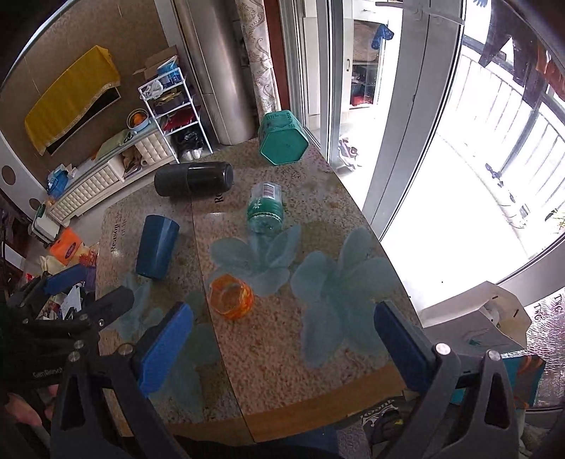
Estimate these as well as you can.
Query: Please tell me the depth of pixel (x=274, y=74) as seen from the camera. Answer in a sentence.
Result: The camera sees pixel (x=274, y=74) at a depth of 47.9 inches.
Query: Compared with pixel (x=244, y=210), is pixel (x=357, y=154) farther from the camera?
Result: yep
Query: Which is at less depth: pixel (x=199, y=217) or pixel (x=393, y=167)? Answer in a sentence.
Result: Between pixel (x=199, y=217) and pixel (x=393, y=167), the one more in the foreground is pixel (x=199, y=217).
Query: Distance of pixel (x=252, y=254) relative to pixel (x=357, y=154)? Answer in a sentence.
Result: Going straight from pixel (x=357, y=154) to pixel (x=252, y=254) covers 49.5 inches.
